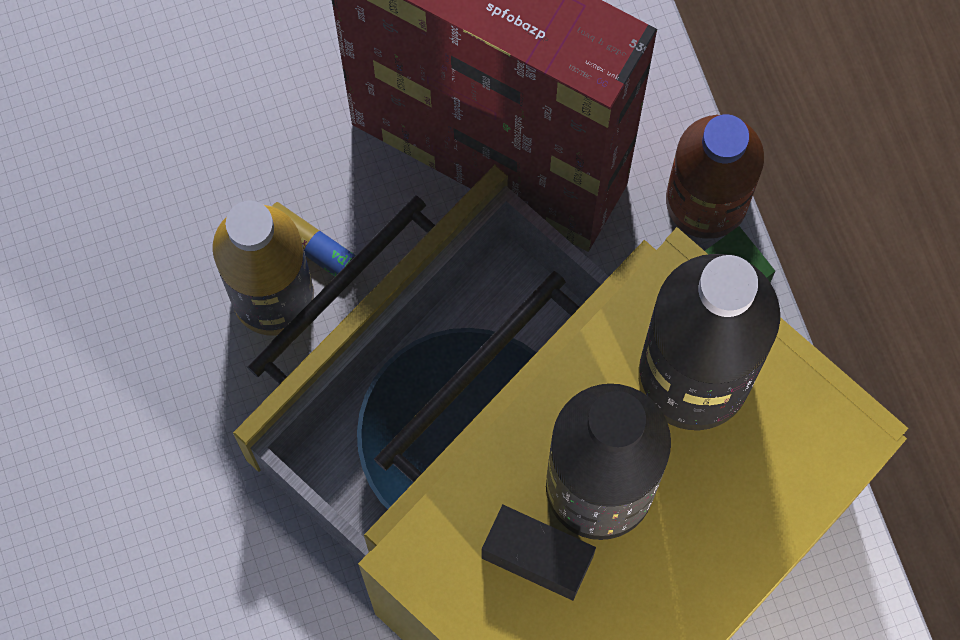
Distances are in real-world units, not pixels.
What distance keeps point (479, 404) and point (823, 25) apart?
0.916 m

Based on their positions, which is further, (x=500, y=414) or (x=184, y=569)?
(x=184, y=569)

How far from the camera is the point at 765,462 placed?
1.397 meters

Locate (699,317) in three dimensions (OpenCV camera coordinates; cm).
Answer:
(11.7, -0.1, 123.7)

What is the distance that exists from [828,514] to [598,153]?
0.268 m

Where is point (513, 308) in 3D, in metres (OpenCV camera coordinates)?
(0.024, -0.008, 1.641)

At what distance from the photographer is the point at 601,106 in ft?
4.529

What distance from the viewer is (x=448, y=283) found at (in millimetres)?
1625

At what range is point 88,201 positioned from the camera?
167.6 centimetres

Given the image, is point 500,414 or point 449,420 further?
point 449,420

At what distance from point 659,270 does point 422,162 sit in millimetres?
307

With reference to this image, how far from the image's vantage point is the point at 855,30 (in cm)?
238.2

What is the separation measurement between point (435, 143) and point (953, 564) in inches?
34.06

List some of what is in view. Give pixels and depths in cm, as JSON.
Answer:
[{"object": "block", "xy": [537, 552], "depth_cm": 134.7}]

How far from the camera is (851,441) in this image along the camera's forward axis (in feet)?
4.594

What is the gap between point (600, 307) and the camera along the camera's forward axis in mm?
1435

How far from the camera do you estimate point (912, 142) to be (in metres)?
2.351
